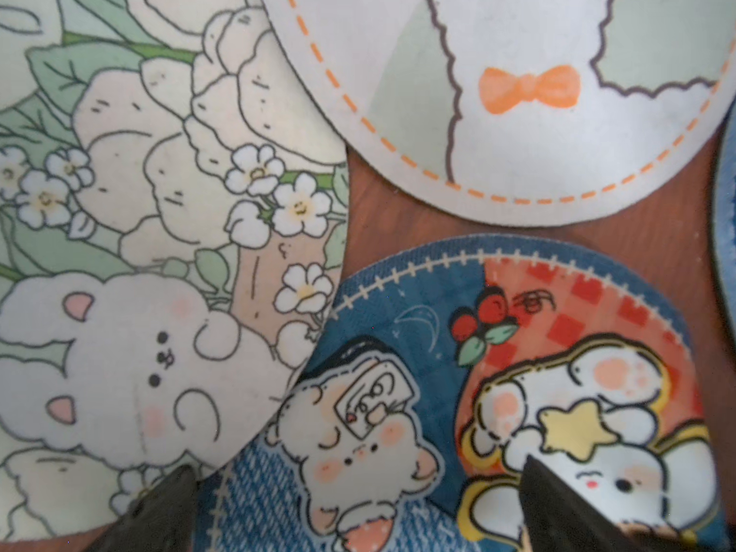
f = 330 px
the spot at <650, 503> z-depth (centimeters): 11.1
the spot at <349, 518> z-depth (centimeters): 9.8
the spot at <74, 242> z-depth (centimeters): 8.7
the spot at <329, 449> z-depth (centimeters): 9.7
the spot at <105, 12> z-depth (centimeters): 8.9
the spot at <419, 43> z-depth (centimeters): 10.2
